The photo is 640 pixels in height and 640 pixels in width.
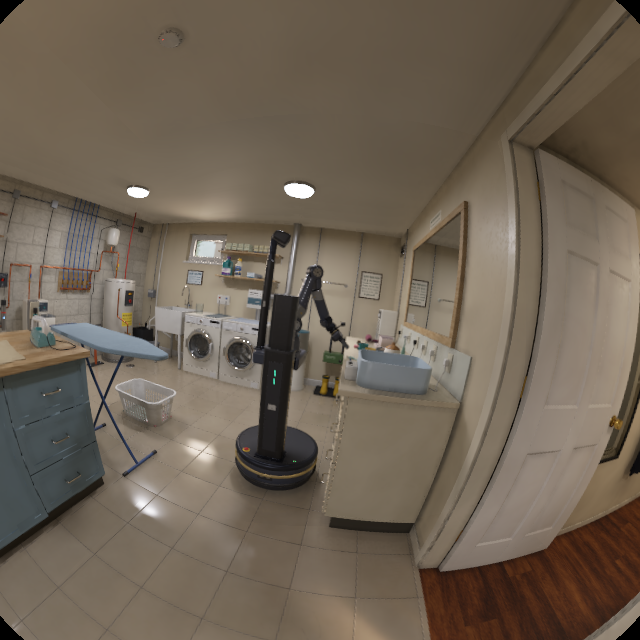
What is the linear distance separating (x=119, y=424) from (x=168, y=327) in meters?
1.93

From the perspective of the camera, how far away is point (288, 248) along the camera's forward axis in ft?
12.14

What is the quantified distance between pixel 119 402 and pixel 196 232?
2924mm

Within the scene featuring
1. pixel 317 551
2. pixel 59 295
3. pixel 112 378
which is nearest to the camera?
pixel 317 551

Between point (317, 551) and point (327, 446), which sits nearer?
point (317, 551)

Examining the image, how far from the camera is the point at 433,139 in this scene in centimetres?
116.7

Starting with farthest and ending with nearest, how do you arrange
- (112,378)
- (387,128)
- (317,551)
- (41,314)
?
(41,314), (112,378), (387,128), (317,551)

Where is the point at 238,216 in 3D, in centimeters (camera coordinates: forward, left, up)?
(342.2, 116.0, 147.3)

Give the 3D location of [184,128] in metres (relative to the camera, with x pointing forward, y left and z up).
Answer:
(1.238, 0.888, 1.255)

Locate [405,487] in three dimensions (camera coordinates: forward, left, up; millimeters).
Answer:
(1126, -445, -872)

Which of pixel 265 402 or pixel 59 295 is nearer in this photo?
pixel 265 402

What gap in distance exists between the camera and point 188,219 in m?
3.67

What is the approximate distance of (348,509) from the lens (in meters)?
1.17

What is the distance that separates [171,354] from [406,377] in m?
4.02

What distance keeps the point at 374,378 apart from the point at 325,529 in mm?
962

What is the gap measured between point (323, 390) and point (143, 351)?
258.4 centimetres

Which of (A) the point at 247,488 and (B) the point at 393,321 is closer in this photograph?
(A) the point at 247,488

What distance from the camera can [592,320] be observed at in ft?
2.18

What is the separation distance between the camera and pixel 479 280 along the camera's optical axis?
1.07 meters

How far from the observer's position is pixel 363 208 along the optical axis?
8.524 ft

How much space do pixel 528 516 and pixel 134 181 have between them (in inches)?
159.87

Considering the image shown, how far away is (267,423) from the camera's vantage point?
56.84 inches

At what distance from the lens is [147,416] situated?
182.6 cm
